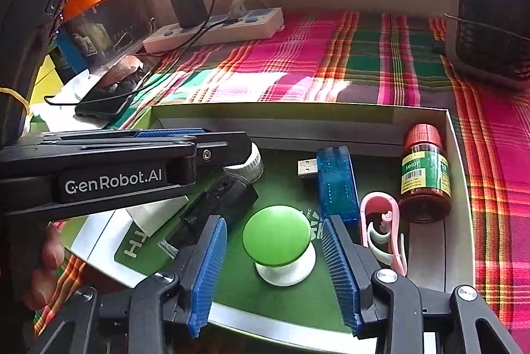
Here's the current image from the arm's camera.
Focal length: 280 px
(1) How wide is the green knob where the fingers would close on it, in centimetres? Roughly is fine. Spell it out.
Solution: Three centimetres
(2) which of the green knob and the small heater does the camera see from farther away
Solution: The small heater
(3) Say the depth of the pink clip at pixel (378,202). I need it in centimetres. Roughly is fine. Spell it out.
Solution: Fifteen centimetres
